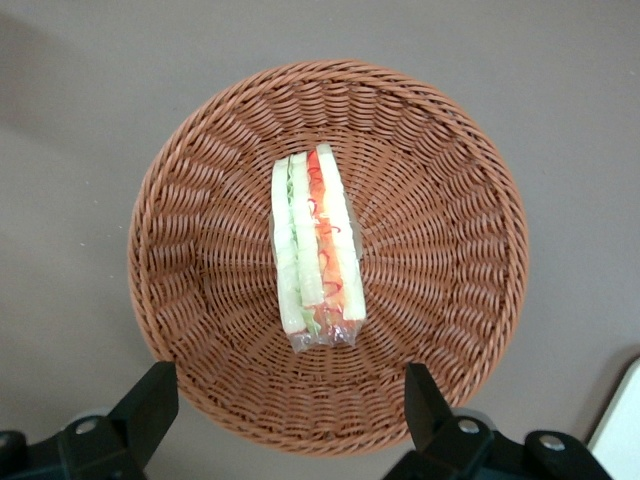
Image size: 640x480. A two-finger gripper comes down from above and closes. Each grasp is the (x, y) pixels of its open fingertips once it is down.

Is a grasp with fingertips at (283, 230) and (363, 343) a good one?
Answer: No

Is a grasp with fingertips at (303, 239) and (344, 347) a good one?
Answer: No

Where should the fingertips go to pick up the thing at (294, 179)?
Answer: [[251, 276], [385, 253]]

